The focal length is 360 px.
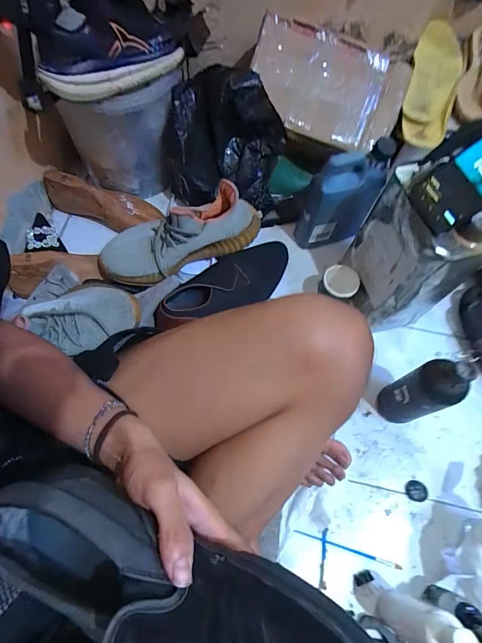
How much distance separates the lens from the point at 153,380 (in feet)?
1.113

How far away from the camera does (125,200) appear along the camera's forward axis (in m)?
0.725

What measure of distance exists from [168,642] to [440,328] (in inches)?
27.35

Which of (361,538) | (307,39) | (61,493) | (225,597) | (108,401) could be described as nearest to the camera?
(225,597)

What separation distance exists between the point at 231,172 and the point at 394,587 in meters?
0.760

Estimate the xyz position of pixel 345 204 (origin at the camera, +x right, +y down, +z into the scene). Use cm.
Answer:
(18.1, -20.2, 68.4)

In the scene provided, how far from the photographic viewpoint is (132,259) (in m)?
0.646

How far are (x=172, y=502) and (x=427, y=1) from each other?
2.911 feet

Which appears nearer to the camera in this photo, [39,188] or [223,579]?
[223,579]

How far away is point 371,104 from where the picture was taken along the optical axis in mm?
708

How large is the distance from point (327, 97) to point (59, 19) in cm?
43.4

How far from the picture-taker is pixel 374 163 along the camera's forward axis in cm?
63.4

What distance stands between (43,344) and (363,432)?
1.676 feet

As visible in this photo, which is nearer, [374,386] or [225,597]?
[225,597]

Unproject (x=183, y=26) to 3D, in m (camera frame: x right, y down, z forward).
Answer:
(-0.098, -0.473, 0.632)

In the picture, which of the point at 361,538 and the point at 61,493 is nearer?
the point at 61,493

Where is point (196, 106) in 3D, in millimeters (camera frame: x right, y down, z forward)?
(-81, -369, 665)

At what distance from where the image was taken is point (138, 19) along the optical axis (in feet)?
1.802

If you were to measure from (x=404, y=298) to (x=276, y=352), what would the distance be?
384mm

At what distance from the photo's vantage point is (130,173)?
28.82 inches

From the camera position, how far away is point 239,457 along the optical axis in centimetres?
32.0

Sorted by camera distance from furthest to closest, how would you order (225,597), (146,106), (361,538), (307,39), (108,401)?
(307,39) → (146,106) → (361,538) → (108,401) → (225,597)

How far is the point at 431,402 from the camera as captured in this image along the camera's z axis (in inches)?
21.01
